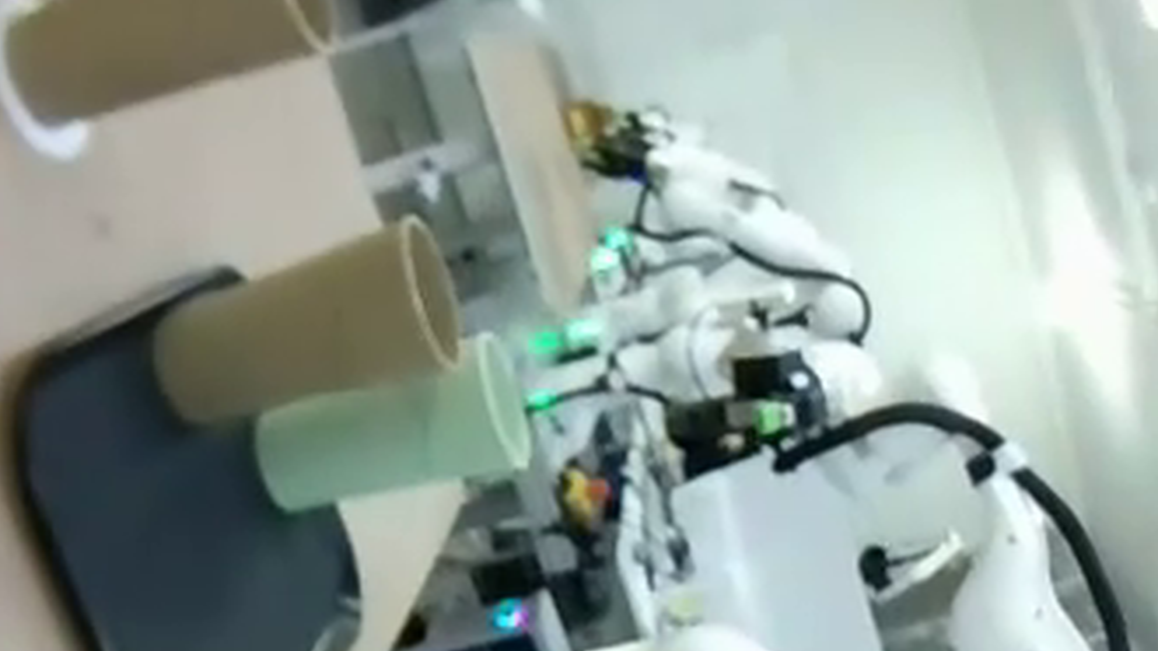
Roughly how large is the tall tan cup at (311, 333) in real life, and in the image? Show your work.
True span ≈ 17.1 cm
Edges: (162, 383), (448, 288)
Span in the image = √((448 − 162)² + (383 − 288)²) = 301 px
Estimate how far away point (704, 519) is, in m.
2.815
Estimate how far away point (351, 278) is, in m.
0.657
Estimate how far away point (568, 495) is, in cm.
260.6
